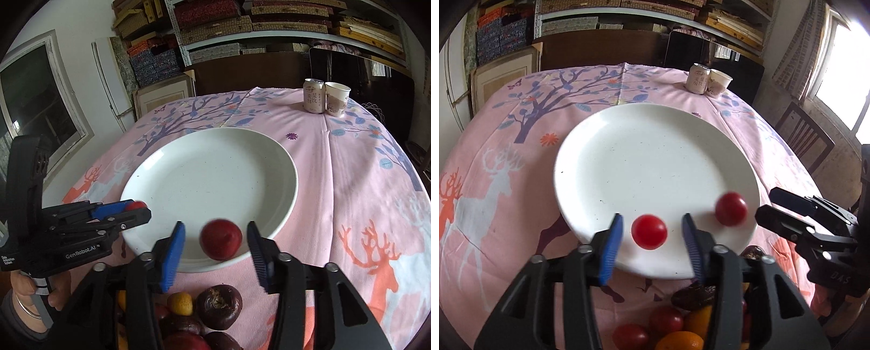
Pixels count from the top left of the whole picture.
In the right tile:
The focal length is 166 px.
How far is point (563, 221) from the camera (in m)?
0.15
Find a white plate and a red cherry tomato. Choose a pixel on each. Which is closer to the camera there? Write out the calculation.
White plate: at (644, 140), depth ≈ 24.3 cm
Red cherry tomato: at (649, 231), depth ≈ 10.1 cm
Depths: 10.1 < 24.3
Closer to the camera: red cherry tomato
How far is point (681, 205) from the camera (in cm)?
19.1
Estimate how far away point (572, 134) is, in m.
0.18
